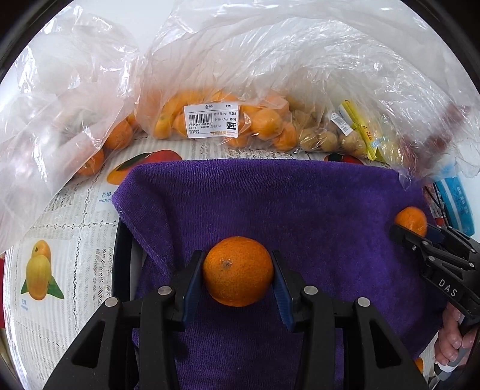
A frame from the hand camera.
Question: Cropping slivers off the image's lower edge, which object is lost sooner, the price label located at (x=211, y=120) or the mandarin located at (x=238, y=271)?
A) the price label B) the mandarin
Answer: B

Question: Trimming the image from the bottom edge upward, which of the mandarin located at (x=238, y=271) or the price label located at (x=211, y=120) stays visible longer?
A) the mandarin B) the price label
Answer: B

